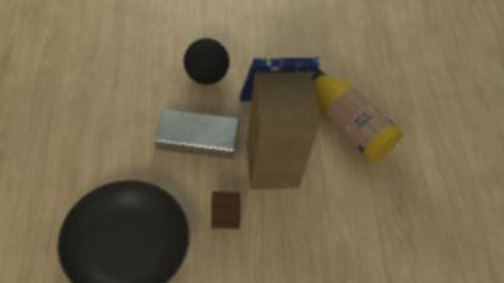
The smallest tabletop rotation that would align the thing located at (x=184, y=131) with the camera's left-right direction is 6°.
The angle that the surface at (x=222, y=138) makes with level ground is 0°.
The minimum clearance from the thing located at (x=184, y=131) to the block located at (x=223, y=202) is 6.6 cm.
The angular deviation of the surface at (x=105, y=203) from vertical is 50°.
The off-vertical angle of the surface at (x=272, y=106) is 90°.
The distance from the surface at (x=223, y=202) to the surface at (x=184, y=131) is 12.3 cm.
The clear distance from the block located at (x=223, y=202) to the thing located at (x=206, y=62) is 17.8 cm.
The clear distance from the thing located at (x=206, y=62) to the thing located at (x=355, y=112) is 11.0 cm.
